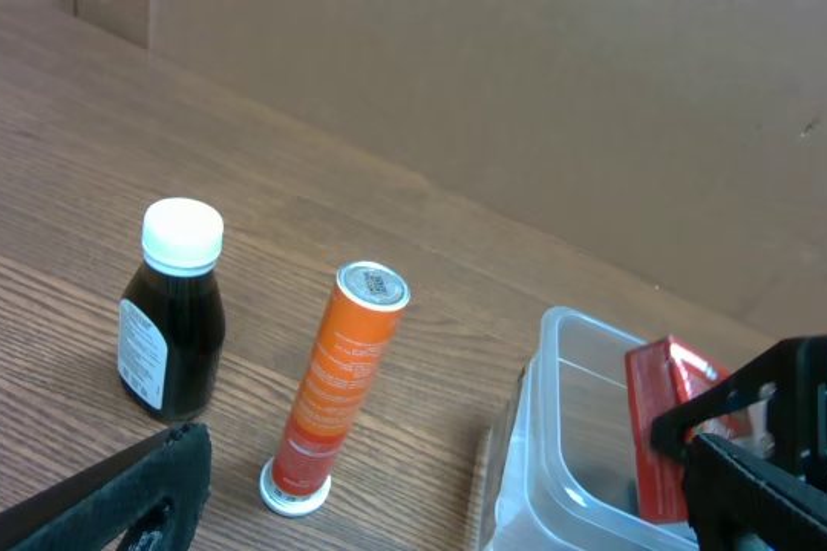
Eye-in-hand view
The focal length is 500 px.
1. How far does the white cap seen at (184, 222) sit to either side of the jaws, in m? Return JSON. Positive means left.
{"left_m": 0.108}
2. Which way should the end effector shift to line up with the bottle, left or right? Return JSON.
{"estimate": "left"}
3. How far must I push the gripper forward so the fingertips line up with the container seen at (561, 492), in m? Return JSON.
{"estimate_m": 0.070}
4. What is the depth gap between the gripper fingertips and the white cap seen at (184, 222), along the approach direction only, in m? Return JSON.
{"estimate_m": 0.123}
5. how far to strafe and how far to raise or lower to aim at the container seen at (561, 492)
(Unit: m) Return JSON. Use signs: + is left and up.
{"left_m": -0.047, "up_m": -0.093}
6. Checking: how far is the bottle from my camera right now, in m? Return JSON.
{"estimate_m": 0.215}
